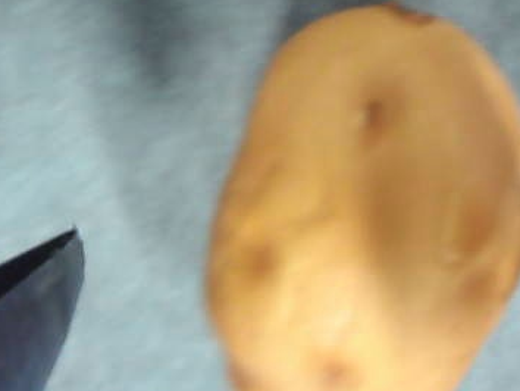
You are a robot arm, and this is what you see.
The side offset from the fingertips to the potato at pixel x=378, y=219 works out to 1.0 cm right.
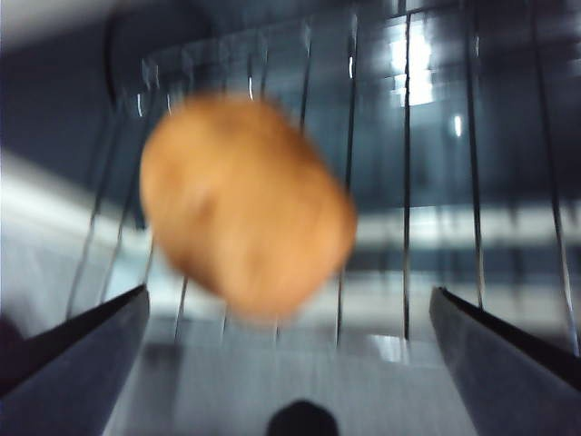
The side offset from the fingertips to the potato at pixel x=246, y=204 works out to 1.3 cm left.
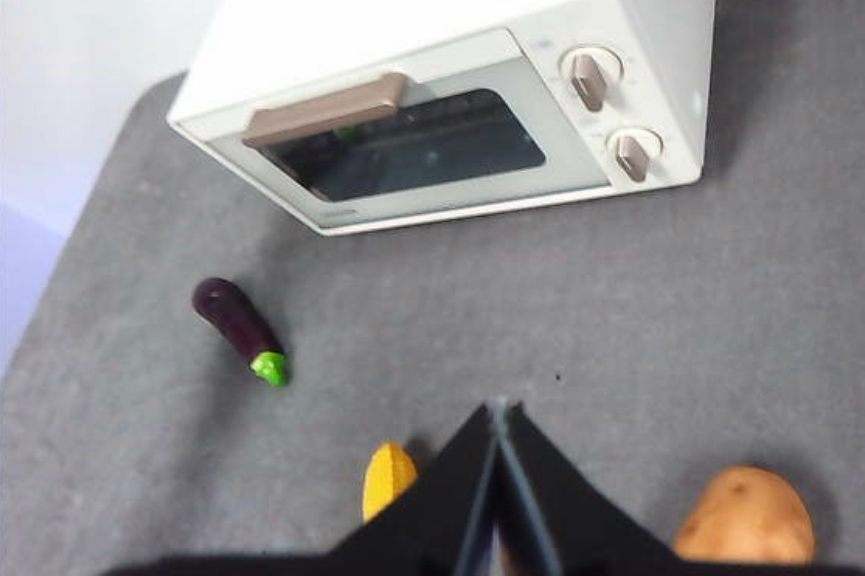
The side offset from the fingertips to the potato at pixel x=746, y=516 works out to 12.2 cm right.
